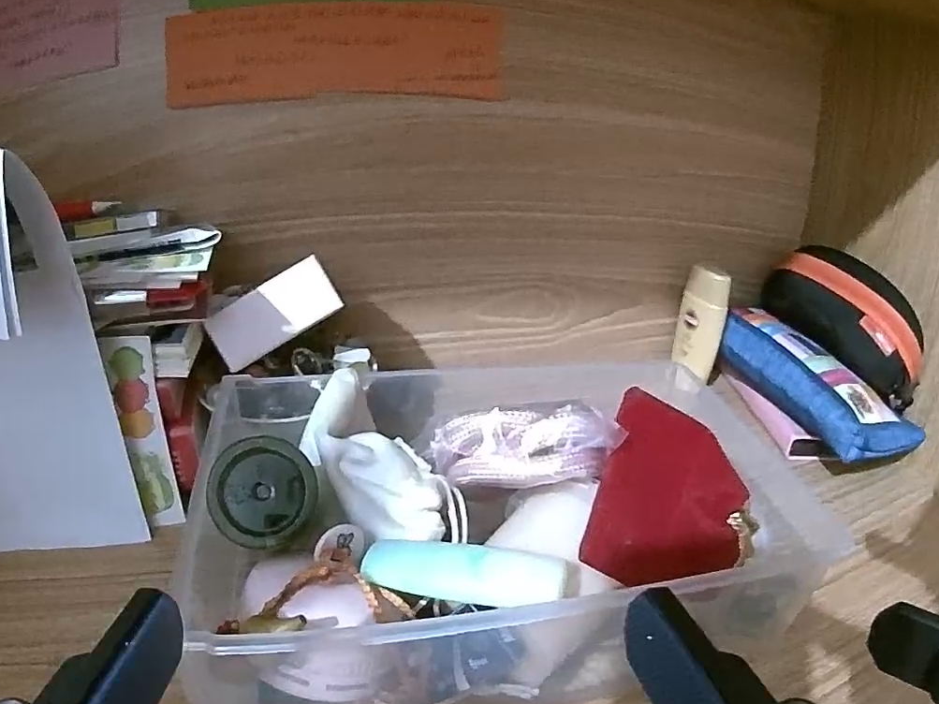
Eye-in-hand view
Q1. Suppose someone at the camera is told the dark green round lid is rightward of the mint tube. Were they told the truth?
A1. No

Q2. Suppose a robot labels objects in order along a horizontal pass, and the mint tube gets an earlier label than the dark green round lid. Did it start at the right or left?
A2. Right

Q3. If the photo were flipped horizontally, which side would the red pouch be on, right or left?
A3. Left

